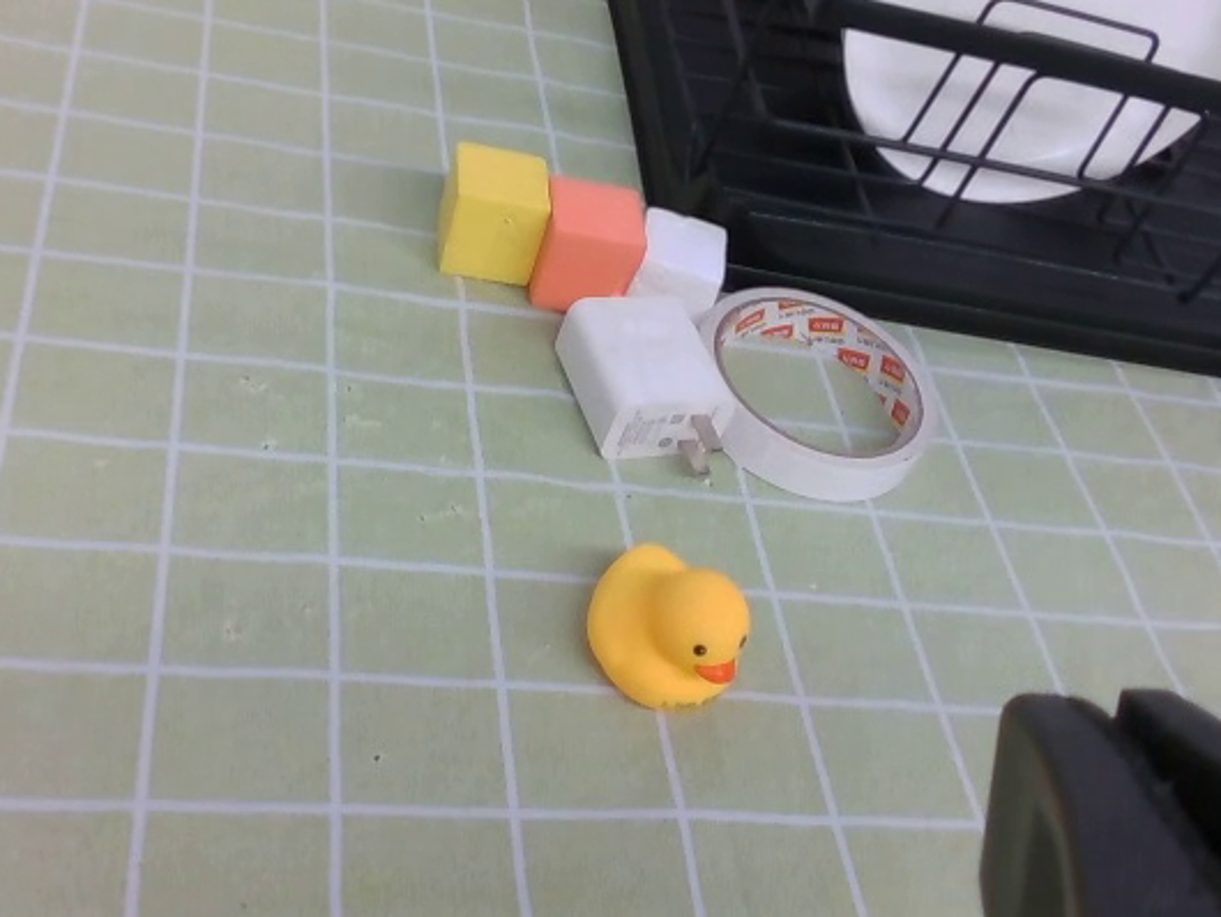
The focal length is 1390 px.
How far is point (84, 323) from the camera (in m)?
0.449
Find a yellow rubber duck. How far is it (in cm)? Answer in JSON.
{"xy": [666, 620], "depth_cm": 39.5}
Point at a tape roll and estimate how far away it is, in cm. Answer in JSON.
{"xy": [805, 471], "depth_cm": 48.3}
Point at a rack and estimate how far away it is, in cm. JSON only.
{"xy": [1173, 263], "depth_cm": 62.9}
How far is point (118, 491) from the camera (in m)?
0.408
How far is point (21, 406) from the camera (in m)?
0.419
